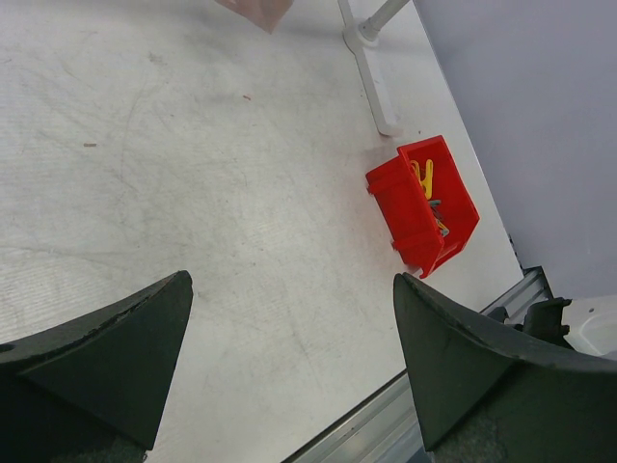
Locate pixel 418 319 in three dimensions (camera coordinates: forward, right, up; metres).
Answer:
(0.116, 0.035, -0.026)

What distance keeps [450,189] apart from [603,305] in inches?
9.53

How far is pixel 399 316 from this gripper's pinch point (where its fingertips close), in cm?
4.2

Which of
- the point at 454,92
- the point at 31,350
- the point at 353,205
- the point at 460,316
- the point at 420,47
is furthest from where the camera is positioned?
the point at 454,92

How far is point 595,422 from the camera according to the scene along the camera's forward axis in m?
0.05

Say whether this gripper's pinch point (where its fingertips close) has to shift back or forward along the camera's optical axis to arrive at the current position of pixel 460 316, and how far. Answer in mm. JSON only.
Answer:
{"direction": "back", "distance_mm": 53}

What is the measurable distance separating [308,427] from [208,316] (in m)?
0.16

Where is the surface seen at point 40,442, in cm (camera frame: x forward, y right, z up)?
(6.8, -4.8, -3.8)

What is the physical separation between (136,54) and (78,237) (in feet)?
0.68

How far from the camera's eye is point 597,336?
45.5cm

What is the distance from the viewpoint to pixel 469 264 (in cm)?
66.1

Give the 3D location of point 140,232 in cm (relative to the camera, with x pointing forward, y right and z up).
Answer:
(35.0, -15.4, 0.3)

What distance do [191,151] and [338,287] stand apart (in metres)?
0.23

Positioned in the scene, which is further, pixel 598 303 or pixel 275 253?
pixel 598 303

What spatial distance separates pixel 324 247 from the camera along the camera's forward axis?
47.5cm

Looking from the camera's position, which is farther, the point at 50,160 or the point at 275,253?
the point at 275,253

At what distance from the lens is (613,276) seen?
711 mm

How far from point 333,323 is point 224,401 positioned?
15.5cm

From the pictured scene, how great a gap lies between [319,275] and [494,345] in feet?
1.26

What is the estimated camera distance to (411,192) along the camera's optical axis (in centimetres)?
50.5

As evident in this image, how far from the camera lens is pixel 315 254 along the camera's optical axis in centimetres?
46.5

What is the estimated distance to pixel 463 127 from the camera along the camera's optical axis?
784 mm

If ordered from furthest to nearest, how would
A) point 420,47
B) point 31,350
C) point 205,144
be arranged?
point 420,47
point 205,144
point 31,350

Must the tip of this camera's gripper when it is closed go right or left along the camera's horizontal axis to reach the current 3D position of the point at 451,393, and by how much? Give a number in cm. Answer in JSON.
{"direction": "right", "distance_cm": 4.0}

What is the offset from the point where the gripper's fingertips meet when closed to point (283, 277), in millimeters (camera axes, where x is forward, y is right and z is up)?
(279, -20, -30)

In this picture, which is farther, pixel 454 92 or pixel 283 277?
pixel 454 92

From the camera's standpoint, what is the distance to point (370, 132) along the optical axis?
59.6 cm
